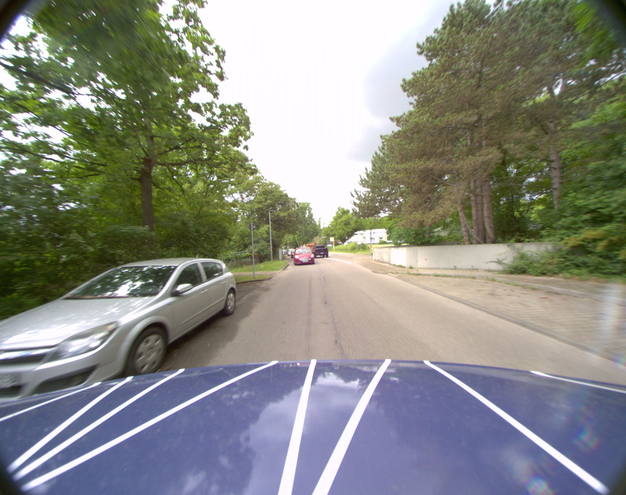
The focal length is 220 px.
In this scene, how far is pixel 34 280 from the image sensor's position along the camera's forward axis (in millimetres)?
4501

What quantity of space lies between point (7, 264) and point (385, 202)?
27339mm

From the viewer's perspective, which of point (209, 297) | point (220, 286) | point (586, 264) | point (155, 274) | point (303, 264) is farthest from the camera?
point (303, 264)

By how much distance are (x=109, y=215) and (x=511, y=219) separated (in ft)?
81.3

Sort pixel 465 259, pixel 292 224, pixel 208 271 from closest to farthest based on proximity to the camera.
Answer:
1. pixel 208 271
2. pixel 465 259
3. pixel 292 224

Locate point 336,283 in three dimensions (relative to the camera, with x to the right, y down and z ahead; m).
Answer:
(0.98, 1.52, 9.86)

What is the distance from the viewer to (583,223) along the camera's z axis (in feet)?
22.2

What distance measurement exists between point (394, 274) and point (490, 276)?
371 centimetres

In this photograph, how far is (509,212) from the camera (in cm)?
1632

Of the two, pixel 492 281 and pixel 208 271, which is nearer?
pixel 208 271

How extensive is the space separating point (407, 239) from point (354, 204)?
6774 millimetres

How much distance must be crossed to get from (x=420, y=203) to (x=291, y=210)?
2263 cm

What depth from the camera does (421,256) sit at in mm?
11182

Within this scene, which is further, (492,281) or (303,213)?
(303,213)

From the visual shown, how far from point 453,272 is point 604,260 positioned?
4316mm

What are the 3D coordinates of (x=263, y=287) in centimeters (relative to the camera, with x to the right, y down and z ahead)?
(-223, 166, 966)

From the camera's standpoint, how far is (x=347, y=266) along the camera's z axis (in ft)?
55.3

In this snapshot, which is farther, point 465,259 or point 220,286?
point 465,259

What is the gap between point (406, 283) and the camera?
29.1ft

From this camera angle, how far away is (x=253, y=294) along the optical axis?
27.3ft

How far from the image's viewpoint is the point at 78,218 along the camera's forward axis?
5.30 meters

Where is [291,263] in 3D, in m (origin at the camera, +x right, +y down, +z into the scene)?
(-2.55, 1.48, 24.50)

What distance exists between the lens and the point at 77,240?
516 centimetres
